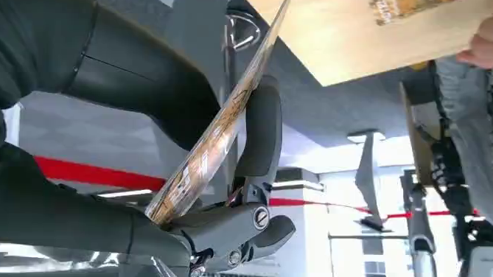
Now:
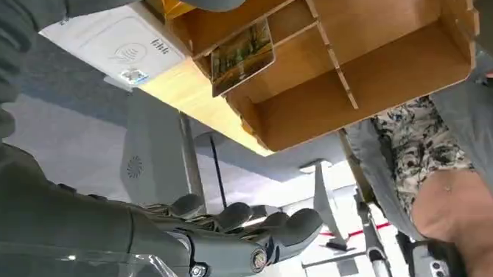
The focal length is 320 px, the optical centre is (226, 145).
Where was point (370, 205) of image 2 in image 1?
[427, 188]
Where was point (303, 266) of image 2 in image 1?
[330, 237]
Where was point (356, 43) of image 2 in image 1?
out of view
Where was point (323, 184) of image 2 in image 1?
[370, 158]
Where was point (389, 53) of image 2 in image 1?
out of view
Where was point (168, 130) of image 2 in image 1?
[207, 57]
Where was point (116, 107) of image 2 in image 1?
[157, 29]
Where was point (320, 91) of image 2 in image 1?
out of view
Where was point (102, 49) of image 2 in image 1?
out of view
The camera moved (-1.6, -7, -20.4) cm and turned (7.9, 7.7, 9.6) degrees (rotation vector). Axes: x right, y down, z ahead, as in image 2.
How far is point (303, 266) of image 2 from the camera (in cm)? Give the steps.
In image 1: (330, 237)
Lens distortion: small
Without the rotation = (330, 237) rotated by (-7.9, -7.7, -9.6) degrees = (305, 267)
Shift in x = 305 − 303 = 2 px, too small to triangulate
Estimated depth ≈ 581.4 cm
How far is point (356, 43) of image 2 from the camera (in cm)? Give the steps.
In image 1: out of view, so can't triangulate
Estimated depth ≈ 29.4 cm
